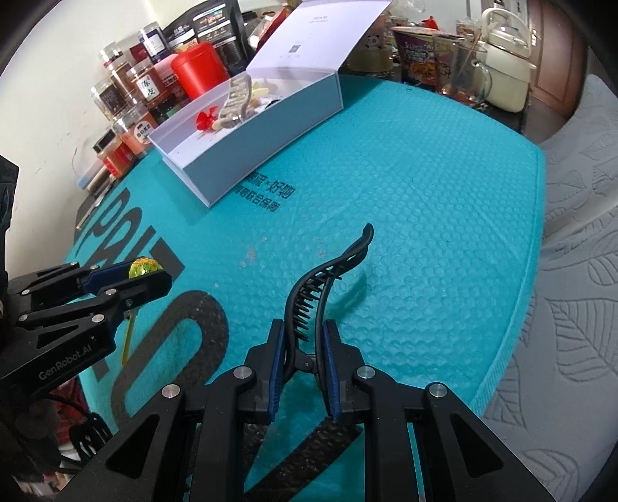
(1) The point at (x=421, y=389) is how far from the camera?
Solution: Estimated at 7cm.
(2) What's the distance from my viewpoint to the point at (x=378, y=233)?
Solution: Looks like 17cm.
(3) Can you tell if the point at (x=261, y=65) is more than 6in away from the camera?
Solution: yes
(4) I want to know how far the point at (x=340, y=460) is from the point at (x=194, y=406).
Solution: Somewhere around 10cm.
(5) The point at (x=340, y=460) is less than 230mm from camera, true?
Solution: yes
